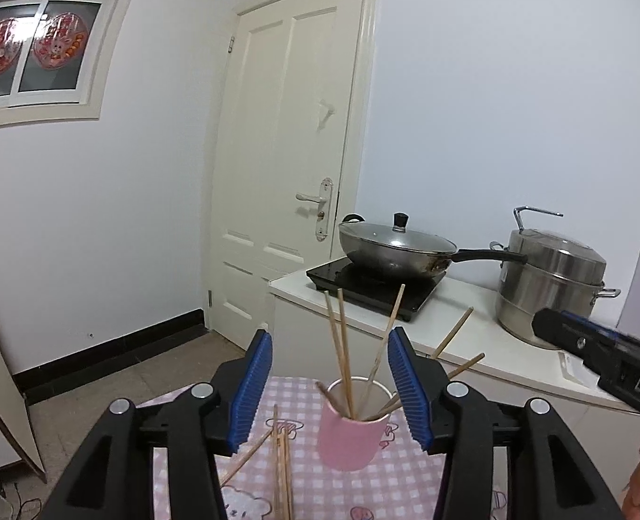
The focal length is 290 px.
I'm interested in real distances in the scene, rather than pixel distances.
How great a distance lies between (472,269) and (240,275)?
1140 mm

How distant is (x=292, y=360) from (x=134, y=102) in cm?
141.2

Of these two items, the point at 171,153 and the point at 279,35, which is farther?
the point at 171,153

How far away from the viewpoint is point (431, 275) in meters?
0.66

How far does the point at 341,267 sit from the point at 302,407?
414mm

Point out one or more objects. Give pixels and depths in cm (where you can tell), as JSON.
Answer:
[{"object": "white counter", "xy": [483, 348]}, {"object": "lidded wok", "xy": [394, 249], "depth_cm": 61.9}, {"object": "steel steamer pot", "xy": [549, 277], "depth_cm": 46.8}, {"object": "black hob", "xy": [370, 282], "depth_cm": 68.8}, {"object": "white door", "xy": [290, 159], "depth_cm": 121.2}, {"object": "pink checked tablecloth", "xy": [375, 503], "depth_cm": 25.1}]

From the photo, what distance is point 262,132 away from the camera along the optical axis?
4.207 ft

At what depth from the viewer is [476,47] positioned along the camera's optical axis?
2.277 ft

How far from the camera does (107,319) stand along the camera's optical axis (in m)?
1.26

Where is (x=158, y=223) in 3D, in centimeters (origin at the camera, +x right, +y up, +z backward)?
(-89.4, 20.2, -142.7)

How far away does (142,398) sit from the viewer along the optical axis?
42.96 inches

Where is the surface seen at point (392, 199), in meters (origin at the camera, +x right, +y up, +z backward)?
(0.255, 0.213, -0.995)

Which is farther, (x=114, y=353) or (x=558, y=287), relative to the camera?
(x=114, y=353)

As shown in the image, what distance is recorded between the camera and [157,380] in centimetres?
124.7

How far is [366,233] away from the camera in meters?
0.77

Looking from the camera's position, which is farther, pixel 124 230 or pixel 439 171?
pixel 124 230

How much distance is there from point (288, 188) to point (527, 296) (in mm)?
1020

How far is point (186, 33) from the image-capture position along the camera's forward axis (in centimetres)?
113.6
